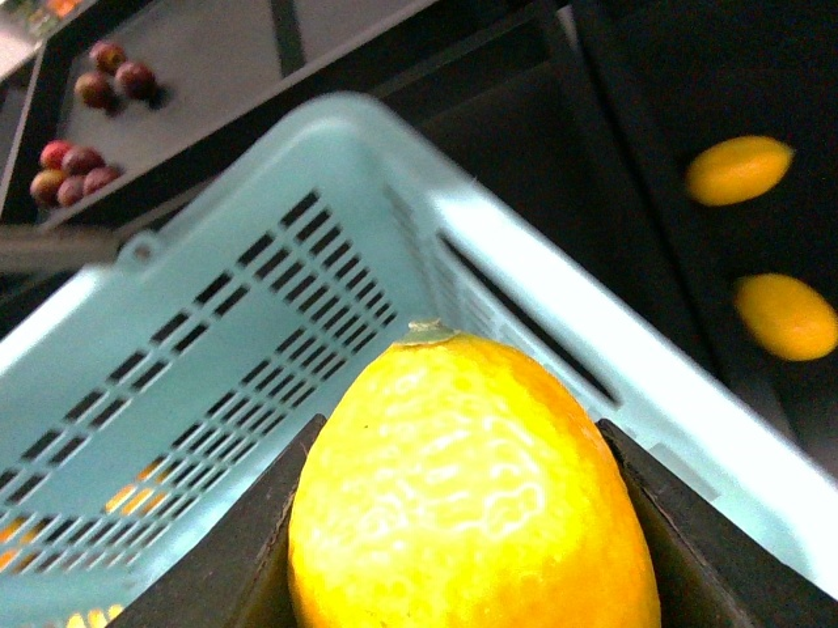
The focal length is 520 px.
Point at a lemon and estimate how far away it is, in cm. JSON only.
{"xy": [465, 503], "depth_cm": 6.3}
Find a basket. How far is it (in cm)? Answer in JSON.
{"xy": [524, 280], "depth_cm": 19.1}
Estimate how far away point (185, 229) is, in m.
0.244
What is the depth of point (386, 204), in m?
0.284
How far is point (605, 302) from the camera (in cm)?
18.1
